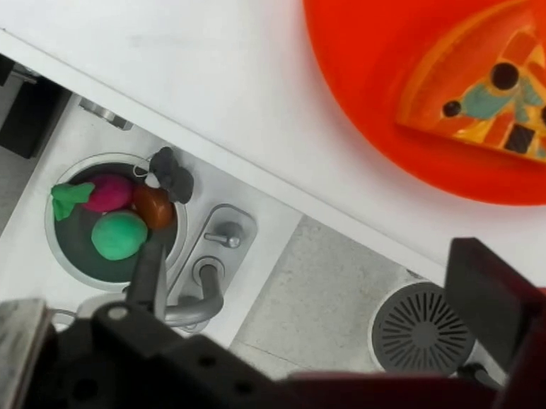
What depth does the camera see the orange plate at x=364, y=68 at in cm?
22.4 cm

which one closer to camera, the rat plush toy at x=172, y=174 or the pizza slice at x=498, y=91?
The pizza slice

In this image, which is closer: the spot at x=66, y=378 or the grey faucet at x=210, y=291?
The spot at x=66, y=378

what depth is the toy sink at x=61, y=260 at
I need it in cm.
60.3 cm

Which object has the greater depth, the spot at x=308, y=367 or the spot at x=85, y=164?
The spot at x=308, y=367

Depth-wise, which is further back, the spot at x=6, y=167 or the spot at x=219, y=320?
The spot at x=6, y=167

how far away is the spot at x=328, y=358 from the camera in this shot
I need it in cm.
118.4 cm

